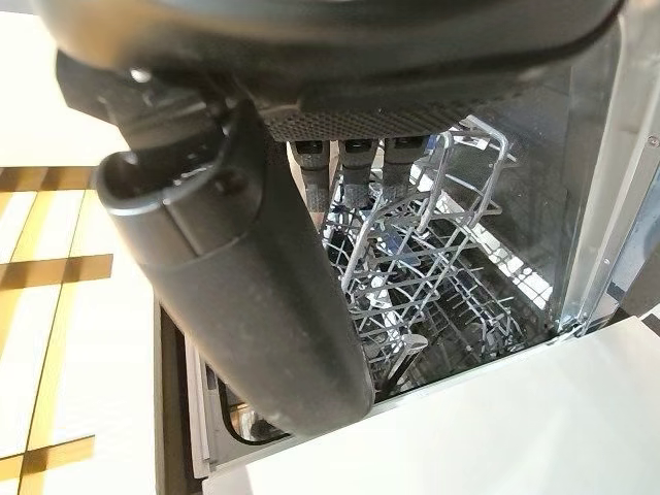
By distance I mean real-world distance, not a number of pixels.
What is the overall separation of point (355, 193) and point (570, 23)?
12.3 centimetres

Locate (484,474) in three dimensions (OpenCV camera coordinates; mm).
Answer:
(162, 226, 329)

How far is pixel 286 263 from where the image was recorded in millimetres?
53

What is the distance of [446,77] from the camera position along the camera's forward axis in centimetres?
5.1

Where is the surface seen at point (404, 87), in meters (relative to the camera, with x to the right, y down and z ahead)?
(0.013, -0.029, 0.053)

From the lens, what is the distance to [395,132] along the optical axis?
0.258 ft

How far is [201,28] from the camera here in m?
0.040

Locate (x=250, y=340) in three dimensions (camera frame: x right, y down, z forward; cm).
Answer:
(-1.4, 1.5, 5.7)

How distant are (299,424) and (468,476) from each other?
0.342 meters

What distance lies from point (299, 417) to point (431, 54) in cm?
7.7

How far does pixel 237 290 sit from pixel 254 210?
0.013 m

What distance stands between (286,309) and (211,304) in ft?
0.041

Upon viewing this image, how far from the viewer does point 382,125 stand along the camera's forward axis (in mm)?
75

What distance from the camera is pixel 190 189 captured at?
0.043 m

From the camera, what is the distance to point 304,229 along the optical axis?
5.7 centimetres

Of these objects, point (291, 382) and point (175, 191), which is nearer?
point (175, 191)

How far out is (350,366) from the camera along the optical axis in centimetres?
7.2

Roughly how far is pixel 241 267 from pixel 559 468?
46.9cm

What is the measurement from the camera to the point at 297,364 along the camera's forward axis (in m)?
0.063

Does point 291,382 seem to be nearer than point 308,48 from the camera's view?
No
